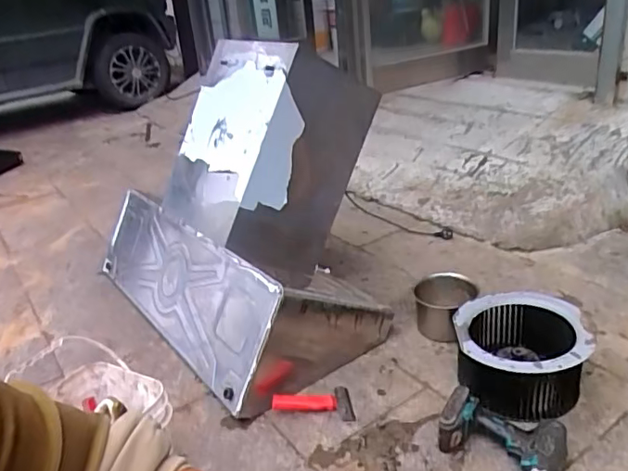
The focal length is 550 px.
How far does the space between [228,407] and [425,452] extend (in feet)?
1.299

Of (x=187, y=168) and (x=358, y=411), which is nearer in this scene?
(x=358, y=411)

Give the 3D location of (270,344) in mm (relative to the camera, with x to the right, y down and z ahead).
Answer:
(-106, 266, 1345)

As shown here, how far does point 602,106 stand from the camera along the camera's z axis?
218.2 centimetres

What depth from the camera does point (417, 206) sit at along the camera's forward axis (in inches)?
78.55

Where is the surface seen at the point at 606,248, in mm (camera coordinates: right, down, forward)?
(874, 40, 1631)

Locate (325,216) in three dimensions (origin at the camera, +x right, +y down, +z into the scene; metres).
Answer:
(0.027, -0.047, 1.356)

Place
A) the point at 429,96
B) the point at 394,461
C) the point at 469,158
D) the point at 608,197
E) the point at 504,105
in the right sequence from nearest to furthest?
the point at 394,461 → the point at 608,197 → the point at 469,158 → the point at 504,105 → the point at 429,96

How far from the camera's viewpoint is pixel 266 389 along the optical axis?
3.710 ft

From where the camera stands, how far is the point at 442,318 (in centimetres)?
123.3

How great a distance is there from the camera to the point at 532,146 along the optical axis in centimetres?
209.0

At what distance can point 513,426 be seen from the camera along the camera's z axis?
0.984 m

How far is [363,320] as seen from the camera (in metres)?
1.271

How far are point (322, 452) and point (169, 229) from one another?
758mm

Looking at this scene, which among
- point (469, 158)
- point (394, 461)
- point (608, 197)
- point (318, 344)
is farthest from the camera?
point (469, 158)

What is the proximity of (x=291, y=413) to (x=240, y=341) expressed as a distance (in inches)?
6.98

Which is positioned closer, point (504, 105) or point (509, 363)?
point (509, 363)

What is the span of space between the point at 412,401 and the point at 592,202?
105.1 cm

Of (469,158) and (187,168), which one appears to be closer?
(187,168)

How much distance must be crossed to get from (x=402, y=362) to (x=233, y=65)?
92.6 cm

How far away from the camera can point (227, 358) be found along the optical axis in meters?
1.152

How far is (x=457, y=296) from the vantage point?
136.1 cm

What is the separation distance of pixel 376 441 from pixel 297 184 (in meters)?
0.613
